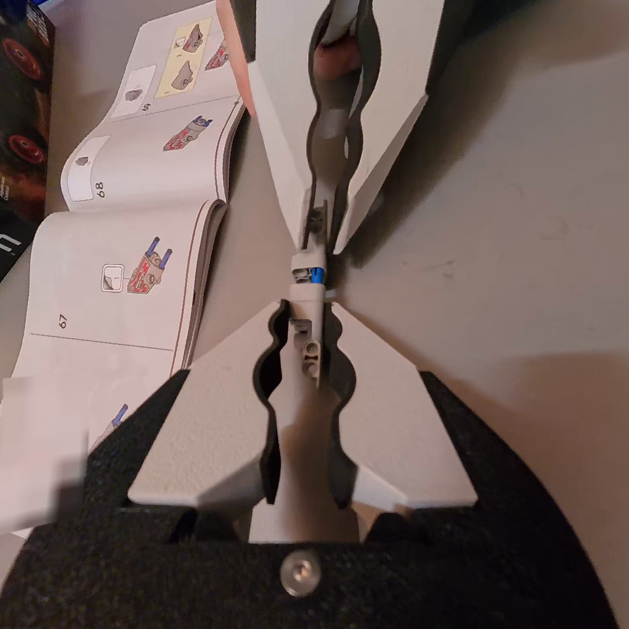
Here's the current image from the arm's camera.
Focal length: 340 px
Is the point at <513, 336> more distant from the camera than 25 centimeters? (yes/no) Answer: No.
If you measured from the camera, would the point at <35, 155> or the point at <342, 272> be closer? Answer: The point at <342, 272>.
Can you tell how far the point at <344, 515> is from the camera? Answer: ~13 centimeters.
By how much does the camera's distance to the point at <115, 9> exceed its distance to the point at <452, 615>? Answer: ~29 centimeters.
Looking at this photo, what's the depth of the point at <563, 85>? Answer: ~17 centimeters.
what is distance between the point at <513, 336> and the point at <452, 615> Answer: ~12 centimeters.
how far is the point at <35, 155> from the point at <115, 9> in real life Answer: ~18 centimeters.
